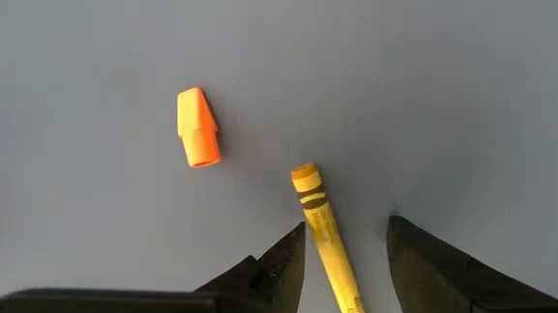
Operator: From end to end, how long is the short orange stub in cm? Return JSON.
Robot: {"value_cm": 2.5}
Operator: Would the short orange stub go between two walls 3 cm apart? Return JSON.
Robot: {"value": true}
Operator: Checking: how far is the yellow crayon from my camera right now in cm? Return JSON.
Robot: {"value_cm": 10.0}
